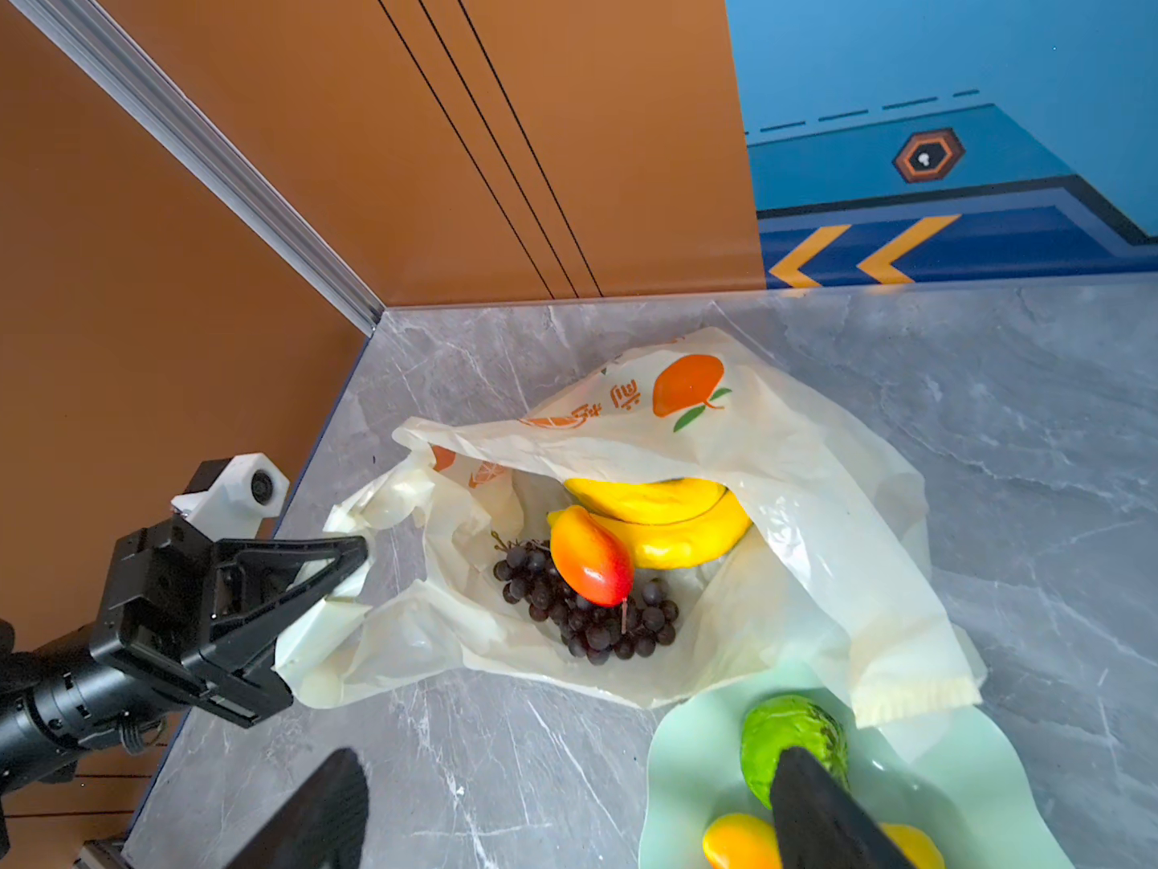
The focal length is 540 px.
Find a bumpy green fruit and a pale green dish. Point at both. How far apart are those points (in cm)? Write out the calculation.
Bumpy green fruit: at (784, 724), depth: about 34.1 cm
Pale green dish: at (960, 794), depth: about 32.1 cm
Gap in the image plane: about 10.2 cm
Depth gap = 34.1 - 32.1 = 2.0 cm
Total distance = sqrt(gap in the image plane^2 + depth gap^2) = sqrt(10.2^2 + 2.0^2) = 10.4 cm
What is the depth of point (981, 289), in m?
0.47
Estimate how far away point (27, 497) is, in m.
0.56
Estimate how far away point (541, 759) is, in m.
0.46
